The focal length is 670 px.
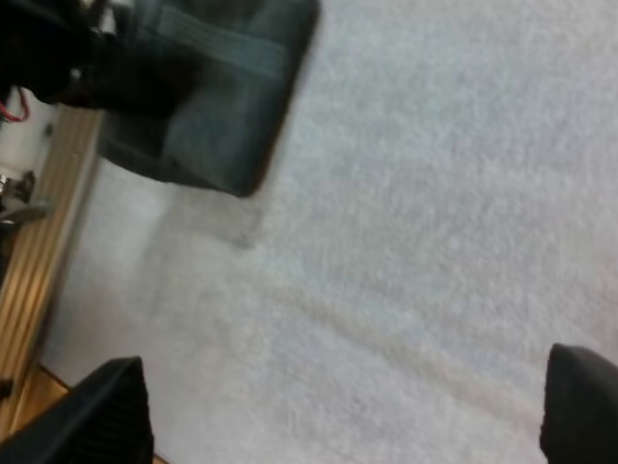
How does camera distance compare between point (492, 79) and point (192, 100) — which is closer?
point (492, 79)

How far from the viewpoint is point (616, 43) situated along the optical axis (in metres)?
0.361

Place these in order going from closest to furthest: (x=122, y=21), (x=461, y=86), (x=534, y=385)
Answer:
(x=534, y=385), (x=461, y=86), (x=122, y=21)

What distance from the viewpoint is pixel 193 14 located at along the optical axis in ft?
1.870

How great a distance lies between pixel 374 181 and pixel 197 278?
173mm

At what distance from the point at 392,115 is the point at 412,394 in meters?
0.180

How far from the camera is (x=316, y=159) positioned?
0.476 m

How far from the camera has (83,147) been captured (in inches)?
25.94

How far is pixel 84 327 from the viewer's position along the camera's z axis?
61.3cm

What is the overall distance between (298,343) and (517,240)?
0.163m

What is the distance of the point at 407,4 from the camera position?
17.96 inches

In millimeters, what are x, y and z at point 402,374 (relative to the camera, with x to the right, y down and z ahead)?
(56, 85, 397)

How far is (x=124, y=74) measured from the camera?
50.1 centimetres

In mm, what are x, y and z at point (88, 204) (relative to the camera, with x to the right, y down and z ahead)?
(-213, -26, 649)

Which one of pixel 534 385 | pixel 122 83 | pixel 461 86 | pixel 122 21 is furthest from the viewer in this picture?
pixel 122 21

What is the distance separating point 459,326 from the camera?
38.0 centimetres

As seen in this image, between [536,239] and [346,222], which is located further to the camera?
[346,222]

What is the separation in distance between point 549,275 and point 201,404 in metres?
0.274

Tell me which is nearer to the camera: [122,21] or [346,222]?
[346,222]

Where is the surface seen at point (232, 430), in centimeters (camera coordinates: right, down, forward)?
(-5.4, 14.1, 47.2)

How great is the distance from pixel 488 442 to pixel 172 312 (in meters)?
0.280

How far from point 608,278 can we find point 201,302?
0.301 metres

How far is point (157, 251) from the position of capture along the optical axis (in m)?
0.568
